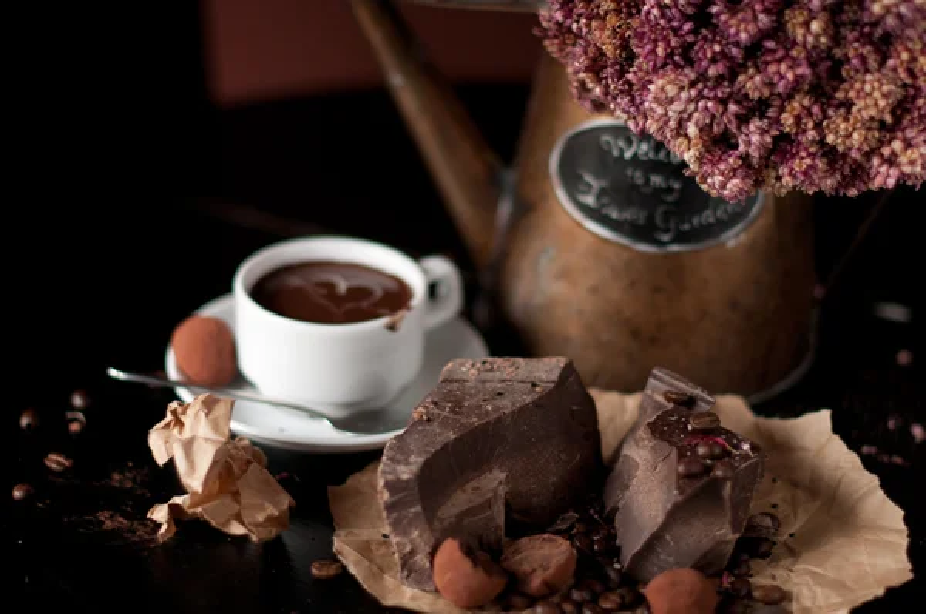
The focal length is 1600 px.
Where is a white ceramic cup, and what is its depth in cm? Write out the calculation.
Location: (340, 346)
Edges: (236, 349), (462, 303)
Size in pixels = sqrt((462 - 236)^2 + (349 - 303)^2) = 231 px
Actual size ≈ 9.2 cm
Depth = focal length * actual size / size in pixels = 1600 * 9.2 / 231 = 63.7 cm
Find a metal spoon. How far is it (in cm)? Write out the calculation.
Location: (338, 423)
Edges: (107, 371), (403, 426)
Size in pixels = sqrt((403 - 107)^2 + (426 - 371)^2) = 301 px
Actual size ≈ 11.9 cm
Depth = focal length * actual size / size in pixels = 1600 * 11.9 / 301 = 63.3 cm
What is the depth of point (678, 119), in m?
0.540
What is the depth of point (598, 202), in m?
0.644
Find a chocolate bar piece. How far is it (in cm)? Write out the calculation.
Location: (488, 457)
Edges: (389, 537), (581, 383)
Size in pixels = sqrt((581 - 389)^2 + (537 - 383)^2) = 246 px
Actual size ≈ 8.8 cm
Depth = focal length * actual size / size in pixels = 1600 * 8.8 / 246 = 57.2 cm
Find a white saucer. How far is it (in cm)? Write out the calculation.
Location: (317, 431)
Edges: (184, 400), (486, 354)
Size in pixels = sqrt((486 - 184)^2 + (400 - 354)^2) = 305 px
Actual size ≈ 12.1 cm
Depth = focal length * actual size / size in pixels = 1600 * 12.1 / 305 = 63.5 cm
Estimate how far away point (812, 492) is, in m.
0.609
